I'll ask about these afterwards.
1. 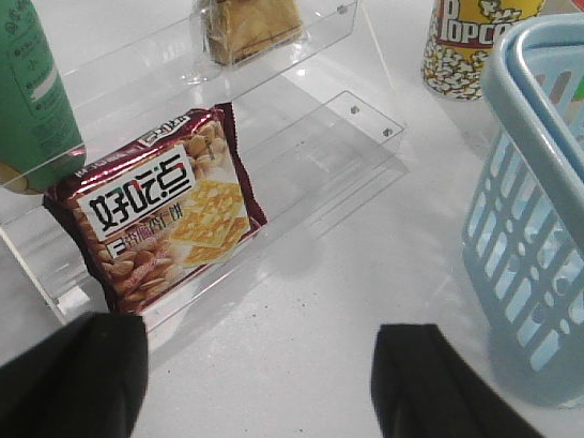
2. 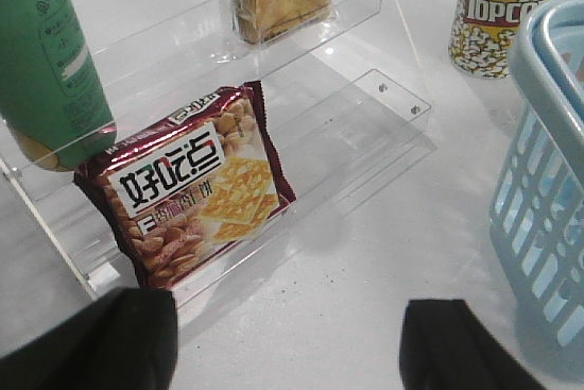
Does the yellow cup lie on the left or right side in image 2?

right

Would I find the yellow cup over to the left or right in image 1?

right

